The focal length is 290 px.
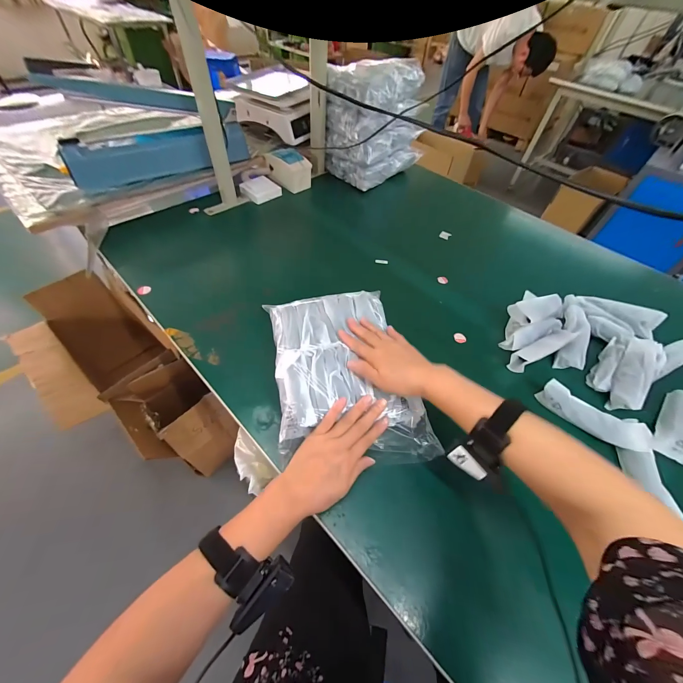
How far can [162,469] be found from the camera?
1412 millimetres

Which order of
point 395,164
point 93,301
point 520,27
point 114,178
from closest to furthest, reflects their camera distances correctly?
point 114,178
point 395,164
point 93,301
point 520,27

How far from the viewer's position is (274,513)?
322 millimetres

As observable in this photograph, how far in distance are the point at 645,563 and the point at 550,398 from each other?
330 mm

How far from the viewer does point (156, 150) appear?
2.320 ft

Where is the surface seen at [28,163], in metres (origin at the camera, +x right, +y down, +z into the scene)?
(-0.788, -0.447, 0.726)

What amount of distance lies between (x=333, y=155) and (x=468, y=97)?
6.585ft

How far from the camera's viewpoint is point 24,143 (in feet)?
2.56

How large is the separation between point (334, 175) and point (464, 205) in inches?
16.93

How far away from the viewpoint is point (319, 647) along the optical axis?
404 millimetres

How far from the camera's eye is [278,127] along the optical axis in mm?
853

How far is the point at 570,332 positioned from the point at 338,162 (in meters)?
0.77

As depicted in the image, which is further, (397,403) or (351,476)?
(397,403)

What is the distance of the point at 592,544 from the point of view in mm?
246

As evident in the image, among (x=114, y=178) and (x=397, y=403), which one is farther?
(x=114, y=178)

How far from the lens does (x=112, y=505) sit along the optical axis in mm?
1396

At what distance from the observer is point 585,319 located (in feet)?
1.93

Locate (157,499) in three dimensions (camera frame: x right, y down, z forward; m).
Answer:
(-0.895, 0.768, 1.402)

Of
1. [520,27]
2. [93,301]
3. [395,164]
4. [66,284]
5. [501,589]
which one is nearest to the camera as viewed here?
[501,589]

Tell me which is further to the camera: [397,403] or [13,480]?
[13,480]

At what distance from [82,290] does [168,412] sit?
0.64 metres

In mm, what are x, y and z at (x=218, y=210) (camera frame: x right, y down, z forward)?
(-331, -352, 779)

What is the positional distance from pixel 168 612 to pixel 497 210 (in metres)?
1.08
